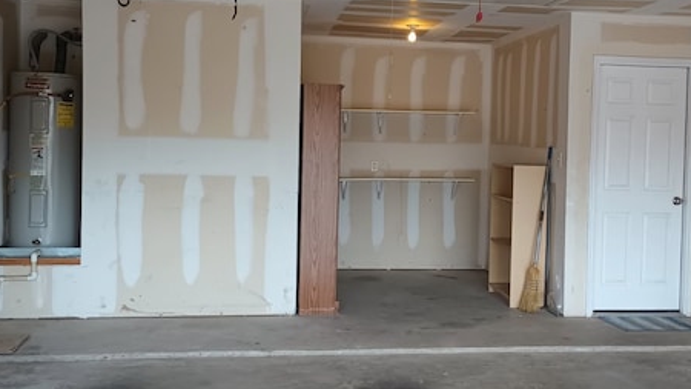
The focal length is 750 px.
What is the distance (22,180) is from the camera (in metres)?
5.63

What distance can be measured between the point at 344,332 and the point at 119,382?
1590 millimetres

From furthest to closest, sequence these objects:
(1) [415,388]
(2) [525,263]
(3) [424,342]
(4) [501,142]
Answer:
(4) [501,142]
(2) [525,263]
(3) [424,342]
(1) [415,388]

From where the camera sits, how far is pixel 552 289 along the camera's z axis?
6.08 meters

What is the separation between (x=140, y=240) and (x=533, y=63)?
3649 millimetres

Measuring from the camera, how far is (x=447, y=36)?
288 inches

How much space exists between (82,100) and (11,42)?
725 mm

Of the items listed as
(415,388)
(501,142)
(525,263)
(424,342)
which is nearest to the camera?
(415,388)

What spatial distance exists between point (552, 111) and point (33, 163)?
4.06m

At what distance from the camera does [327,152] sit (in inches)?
230

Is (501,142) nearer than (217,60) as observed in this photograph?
No

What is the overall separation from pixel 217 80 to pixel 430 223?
3.22 meters

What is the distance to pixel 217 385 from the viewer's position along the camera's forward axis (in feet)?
14.0

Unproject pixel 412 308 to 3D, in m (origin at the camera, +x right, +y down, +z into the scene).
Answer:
(0.54, 0.91, 6.10)

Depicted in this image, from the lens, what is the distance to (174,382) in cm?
431

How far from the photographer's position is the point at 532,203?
6.20 m

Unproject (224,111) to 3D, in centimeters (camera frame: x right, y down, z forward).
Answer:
(-90, -62, 567)

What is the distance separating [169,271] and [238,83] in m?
1.49

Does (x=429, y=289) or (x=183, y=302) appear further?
(x=429, y=289)

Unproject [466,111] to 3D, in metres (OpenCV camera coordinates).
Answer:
(1.27, -0.87, 7.88)

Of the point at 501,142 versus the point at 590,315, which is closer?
the point at 590,315

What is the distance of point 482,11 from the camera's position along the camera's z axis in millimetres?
5859

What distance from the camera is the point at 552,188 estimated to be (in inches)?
240
